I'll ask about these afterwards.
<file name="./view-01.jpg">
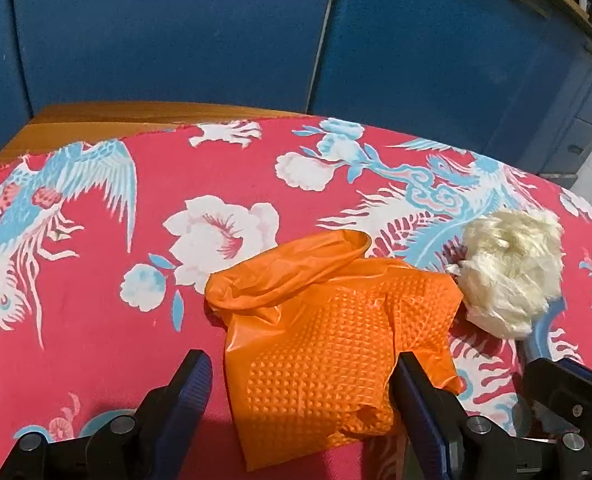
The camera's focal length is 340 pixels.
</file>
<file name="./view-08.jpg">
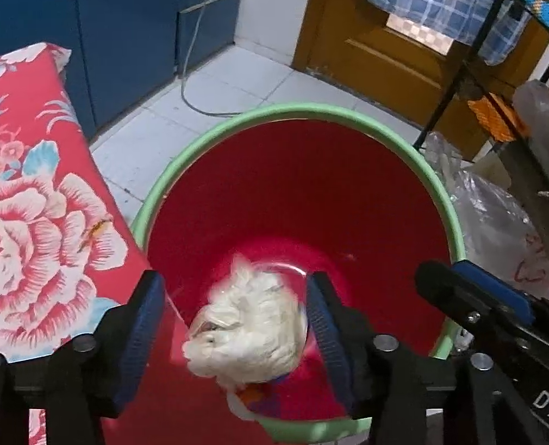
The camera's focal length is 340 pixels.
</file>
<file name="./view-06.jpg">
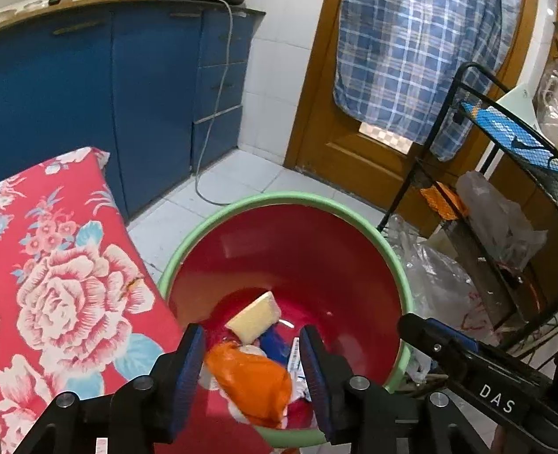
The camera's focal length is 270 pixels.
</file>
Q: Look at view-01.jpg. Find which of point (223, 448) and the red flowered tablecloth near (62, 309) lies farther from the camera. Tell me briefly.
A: Looks like the red flowered tablecloth near (62, 309).
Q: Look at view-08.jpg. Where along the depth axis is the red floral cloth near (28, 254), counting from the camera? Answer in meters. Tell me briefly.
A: 0.145 m from the camera.
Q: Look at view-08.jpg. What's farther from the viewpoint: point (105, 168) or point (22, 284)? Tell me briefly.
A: The more distant is point (105, 168).
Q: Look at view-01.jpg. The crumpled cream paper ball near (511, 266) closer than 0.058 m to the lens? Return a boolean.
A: False
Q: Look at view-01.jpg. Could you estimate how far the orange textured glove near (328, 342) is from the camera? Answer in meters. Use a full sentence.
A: The camera is 0.107 m from the orange textured glove near (328, 342).
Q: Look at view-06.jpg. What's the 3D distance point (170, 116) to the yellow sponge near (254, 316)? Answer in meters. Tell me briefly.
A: 0.789 m or so.
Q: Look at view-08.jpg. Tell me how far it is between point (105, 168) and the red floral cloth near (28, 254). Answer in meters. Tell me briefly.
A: The distance is about 0.790 m.
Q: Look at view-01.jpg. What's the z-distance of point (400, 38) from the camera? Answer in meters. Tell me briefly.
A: 0.425 m, roughly.
